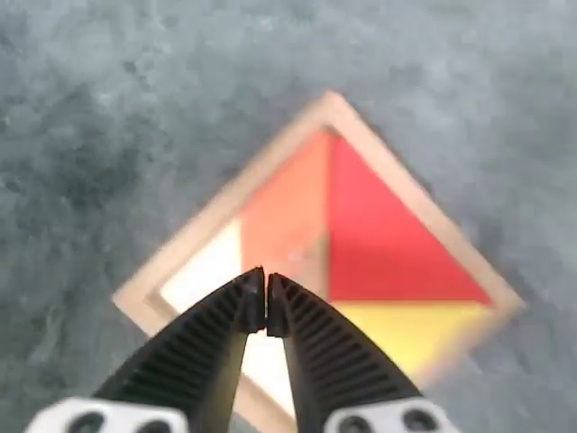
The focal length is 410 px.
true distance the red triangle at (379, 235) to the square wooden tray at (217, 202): 0.067 m.
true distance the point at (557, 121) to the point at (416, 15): 0.072 m.
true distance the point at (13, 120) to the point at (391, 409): 0.170 m.
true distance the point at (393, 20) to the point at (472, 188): 0.075 m.
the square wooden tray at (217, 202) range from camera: 0.167 m.
